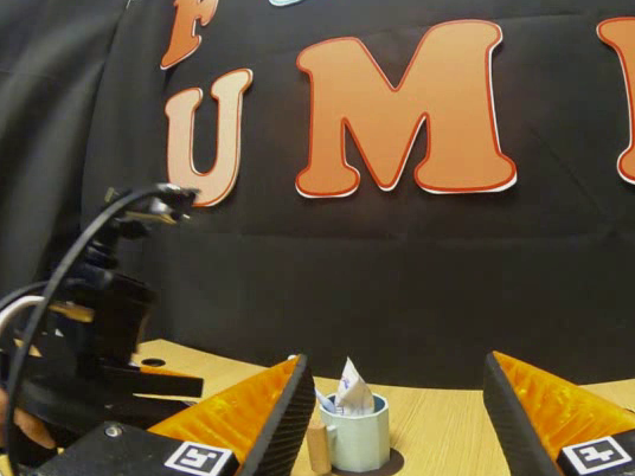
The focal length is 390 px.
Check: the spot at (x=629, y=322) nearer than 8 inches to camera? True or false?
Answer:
False.
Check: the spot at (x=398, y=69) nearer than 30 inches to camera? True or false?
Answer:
True.
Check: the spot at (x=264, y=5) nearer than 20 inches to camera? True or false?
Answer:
False.
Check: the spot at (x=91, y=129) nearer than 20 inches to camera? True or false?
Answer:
False.
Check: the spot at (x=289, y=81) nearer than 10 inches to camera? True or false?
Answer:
False.
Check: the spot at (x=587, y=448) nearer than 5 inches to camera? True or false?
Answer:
True.
